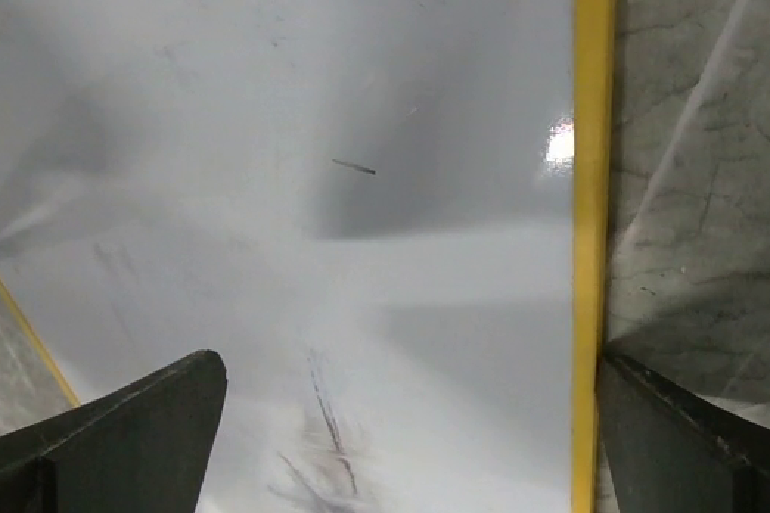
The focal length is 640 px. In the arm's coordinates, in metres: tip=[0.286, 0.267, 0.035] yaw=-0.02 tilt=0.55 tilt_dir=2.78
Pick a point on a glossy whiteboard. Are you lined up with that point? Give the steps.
Glossy whiteboard: pixel (238, 126)
Going straight down, the gripper lands at: (455, 312)
Error right in the image ≈ -0.062 m
Error up in the image ≈ 0.038 m
Image right, in the arm's axes = (cos(yaw), sin(yaw)) = (cos(-0.02), sin(-0.02)) = (1.000, -0.020)
Image up, in the arm's axes = (-sin(yaw), cos(yaw)) = (0.020, 1.000)
Move = error right * image right + error up * image up = -0.062 * (1.000, -0.020) + 0.038 * (0.020, 1.000) = (-0.061, 0.039) m
New position = tip + move = (0.286, 0.267) + (-0.061, 0.039) = (0.225, 0.306) m
Length of the move = sqrt((-0.061)^2 + 0.039^2) = 0.072 m
Lined up (within 0.02 m)? 0.072 >= 0.02, so no
